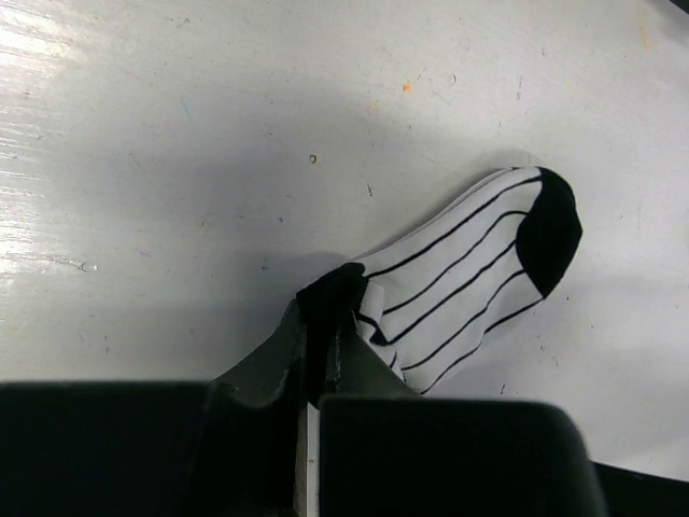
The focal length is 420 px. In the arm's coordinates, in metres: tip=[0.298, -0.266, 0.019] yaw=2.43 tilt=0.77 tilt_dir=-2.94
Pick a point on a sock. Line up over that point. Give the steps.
Sock: pixel (450, 285)
Spot straight below the gripper: (314, 302)
Offset right in the image ≈ 0.063 m
Offset up in the image ≈ -0.003 m
Image right, in the arm's axes = (cos(yaw), sin(yaw)) = (cos(2.43), sin(2.43)) = (-0.757, 0.653)
Image up, in the arm's axes = (-sin(yaw), cos(yaw)) = (-0.653, -0.757)
Move = offset right · image right + offset up · image up = 0.063 · (-0.757, 0.653) + (-0.003) · (-0.653, -0.757) = (-0.046, 0.043) m
New position = tip + move = (0.298, -0.266) + (-0.046, 0.043) = (0.252, -0.223) m
Distance to move = √((-0.046)² + 0.043²) = 0.063 m
Lined up before moving (within 0.02 m)? 0.063 ≥ 0.02, so no
